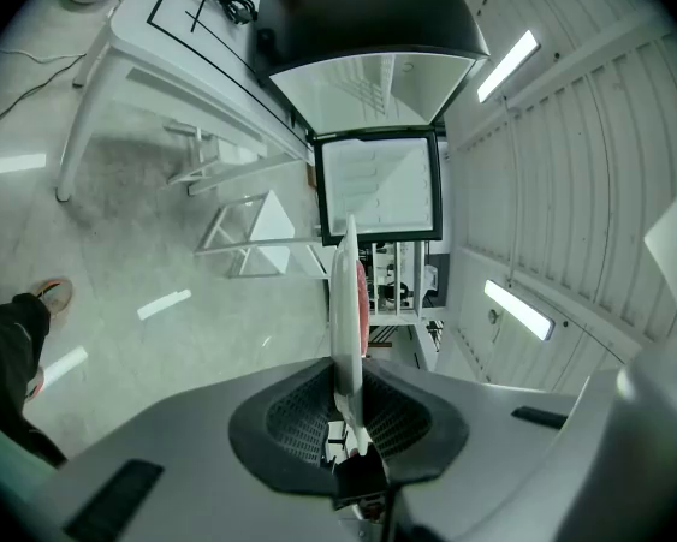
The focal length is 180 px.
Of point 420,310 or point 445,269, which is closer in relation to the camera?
point 420,310

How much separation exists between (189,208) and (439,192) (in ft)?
4.219

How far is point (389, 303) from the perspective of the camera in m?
3.657

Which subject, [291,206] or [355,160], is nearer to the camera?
[355,160]

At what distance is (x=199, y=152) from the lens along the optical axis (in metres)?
0.812

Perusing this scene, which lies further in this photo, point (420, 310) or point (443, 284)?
point (443, 284)

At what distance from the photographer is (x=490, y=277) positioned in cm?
241.6

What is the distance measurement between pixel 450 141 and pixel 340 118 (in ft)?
12.034

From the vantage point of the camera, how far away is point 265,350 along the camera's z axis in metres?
1.570

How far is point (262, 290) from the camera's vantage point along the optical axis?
1616mm

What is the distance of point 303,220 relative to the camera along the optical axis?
2612 millimetres

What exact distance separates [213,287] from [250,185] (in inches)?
36.97

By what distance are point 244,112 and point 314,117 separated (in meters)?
0.333

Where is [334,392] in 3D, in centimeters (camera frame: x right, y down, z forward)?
(-0.3, 7.7, 10.3)

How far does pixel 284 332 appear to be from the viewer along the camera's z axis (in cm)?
192.5

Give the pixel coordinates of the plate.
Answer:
(344,301)

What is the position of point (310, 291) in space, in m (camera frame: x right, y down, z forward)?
(-0.418, 0.310, 2.737)

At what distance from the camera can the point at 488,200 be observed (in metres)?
2.302
